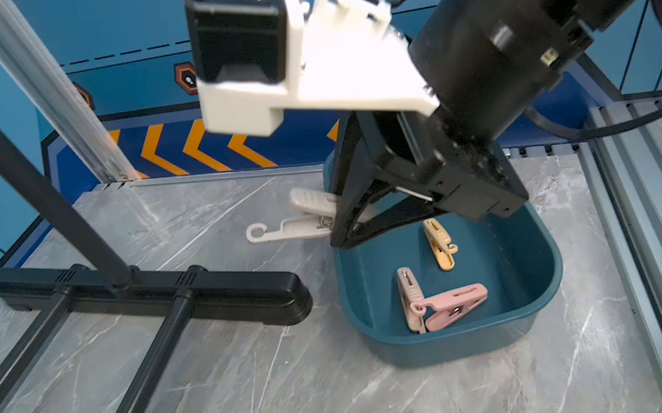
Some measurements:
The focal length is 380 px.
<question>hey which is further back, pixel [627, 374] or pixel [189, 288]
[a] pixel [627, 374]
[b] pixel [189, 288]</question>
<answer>[b] pixel [189, 288]</answer>
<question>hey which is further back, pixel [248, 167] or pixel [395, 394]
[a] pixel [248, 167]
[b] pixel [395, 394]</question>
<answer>[a] pixel [248, 167]</answer>
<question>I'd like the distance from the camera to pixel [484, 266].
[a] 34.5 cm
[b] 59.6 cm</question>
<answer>[a] 34.5 cm</answer>
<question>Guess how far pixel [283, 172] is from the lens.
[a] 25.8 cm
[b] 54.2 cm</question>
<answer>[b] 54.2 cm</answer>
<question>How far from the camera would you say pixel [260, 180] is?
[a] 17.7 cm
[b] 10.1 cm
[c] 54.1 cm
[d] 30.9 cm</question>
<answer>[c] 54.1 cm</answer>
